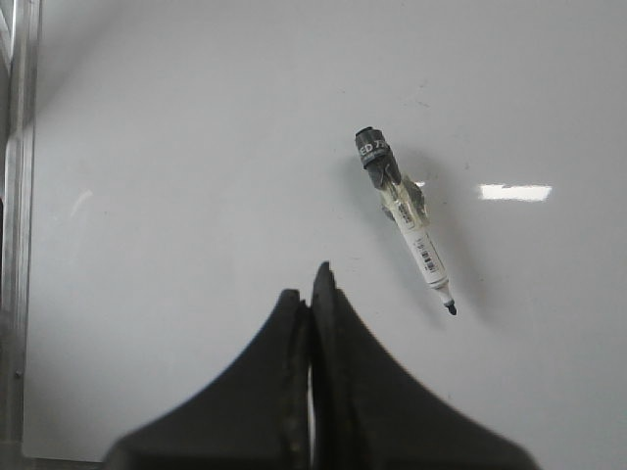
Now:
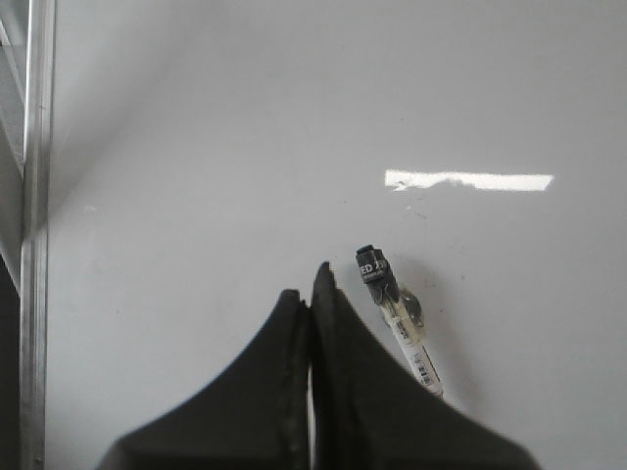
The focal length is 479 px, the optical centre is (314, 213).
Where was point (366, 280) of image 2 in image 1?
[366, 161]
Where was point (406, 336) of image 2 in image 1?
[408, 220]
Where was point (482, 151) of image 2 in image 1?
[485, 36]
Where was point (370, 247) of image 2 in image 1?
[370, 128]
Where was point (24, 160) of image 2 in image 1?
[11, 55]
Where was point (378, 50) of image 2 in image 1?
out of view
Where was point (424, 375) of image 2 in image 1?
[428, 261]
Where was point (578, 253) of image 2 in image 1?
[587, 136]
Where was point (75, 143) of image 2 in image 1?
[64, 40]
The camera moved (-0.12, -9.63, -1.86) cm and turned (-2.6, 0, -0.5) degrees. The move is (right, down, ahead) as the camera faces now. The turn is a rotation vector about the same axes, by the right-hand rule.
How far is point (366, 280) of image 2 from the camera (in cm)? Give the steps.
Match in image 1: (366, 161)
Lens distortion: small
With the camera's turn undone = (366, 161) rotated by (2.6, 0, 0.5) degrees = (367, 139)
Shift in y = 139 - 280 = -141 px
Pixels from centre = 139 - 213 = -74 px
Depth = (focal length * move down - pixels from centre * move ahead) / shift = (479 * (-9.63) - (-74) * (-1.86)) / (-141) = (-4612.77 - 137.64) / (-141) = -4750.41 / (-141) = 33.7 cm
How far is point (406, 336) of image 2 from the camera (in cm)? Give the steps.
Match in image 1: (408, 220)
Lens distortion: small
With the camera's turn undone = (408, 220) rotated by (2.6, 0, 0.5) degrees = (408, 199)
Shift in y = 199 - 336 = -137 px
Pixels from centre = 199 - 213 = -14 px
Depth = (focal length * move down - pixels from centre * move ahead) / shift = (479 * (-9.63) - (-14) * (-1.86)) / (-137) = (-4612.77 - 26.04) / (-137) = -4638.81 / (-137) = 33.9 cm
